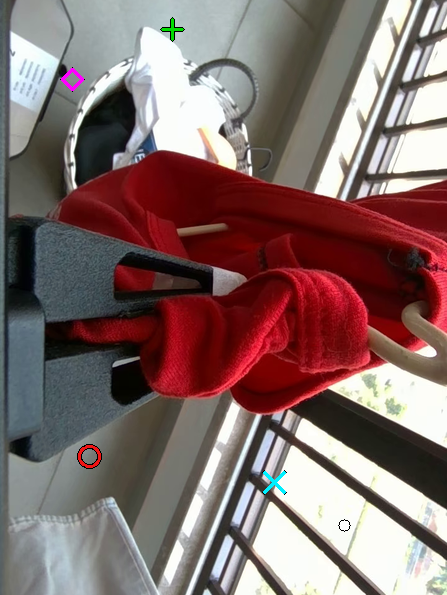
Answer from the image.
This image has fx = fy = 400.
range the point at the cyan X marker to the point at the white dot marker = 178 mm
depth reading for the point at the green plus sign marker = 975 mm
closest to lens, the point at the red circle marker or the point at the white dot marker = The point at the white dot marker
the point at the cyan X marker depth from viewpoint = 925 mm
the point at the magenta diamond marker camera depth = 871 mm
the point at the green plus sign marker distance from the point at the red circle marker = 1096 mm
